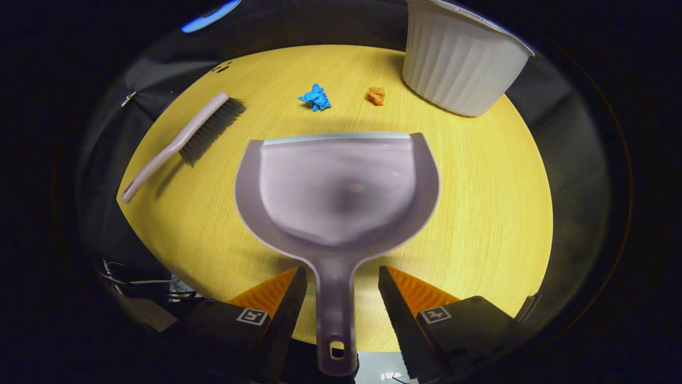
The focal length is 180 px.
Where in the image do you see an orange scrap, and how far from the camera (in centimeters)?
(375,95), 22.8 centimeters

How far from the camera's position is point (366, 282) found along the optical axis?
0.159 metres

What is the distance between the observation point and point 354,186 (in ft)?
0.617

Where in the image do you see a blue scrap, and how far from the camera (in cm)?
[316, 97], 21.8 cm

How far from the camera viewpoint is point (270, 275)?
165 mm

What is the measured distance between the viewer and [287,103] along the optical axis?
0.254 metres

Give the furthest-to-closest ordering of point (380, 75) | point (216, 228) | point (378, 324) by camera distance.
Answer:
point (380, 75)
point (216, 228)
point (378, 324)

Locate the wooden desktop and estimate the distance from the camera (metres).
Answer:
(483, 212), 0.175 metres

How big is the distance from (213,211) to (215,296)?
0.135m

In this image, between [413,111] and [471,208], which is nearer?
[471,208]

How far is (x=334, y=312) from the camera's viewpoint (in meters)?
0.102

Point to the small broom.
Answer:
(179,143)

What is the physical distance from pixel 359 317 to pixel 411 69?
404mm

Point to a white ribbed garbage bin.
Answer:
[462, 60]

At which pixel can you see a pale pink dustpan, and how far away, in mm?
(337, 190), 188 mm

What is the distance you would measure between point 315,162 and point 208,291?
248 millimetres

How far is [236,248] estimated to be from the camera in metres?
0.176

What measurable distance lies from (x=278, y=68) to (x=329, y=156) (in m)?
0.330

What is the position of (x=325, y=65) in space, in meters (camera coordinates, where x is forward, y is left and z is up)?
(0.295, 0.034, 0.314)

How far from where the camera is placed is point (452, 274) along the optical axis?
0.501ft

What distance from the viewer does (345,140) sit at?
0.196 m

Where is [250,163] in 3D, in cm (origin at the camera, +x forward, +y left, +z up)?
(18.0, 10.3, 3.6)

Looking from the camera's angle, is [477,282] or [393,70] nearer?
[477,282]
